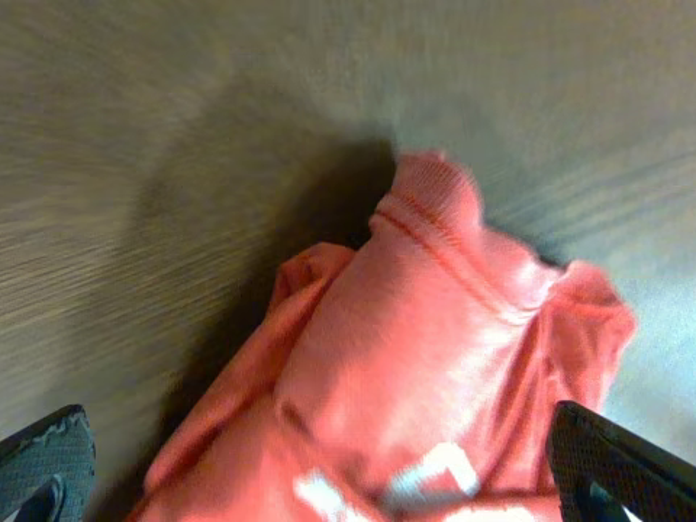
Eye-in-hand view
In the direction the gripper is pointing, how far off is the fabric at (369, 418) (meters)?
0.028 metres

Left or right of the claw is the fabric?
right

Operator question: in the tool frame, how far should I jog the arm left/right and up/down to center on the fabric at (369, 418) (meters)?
right by 0.013 metres; down by 0.025 metres

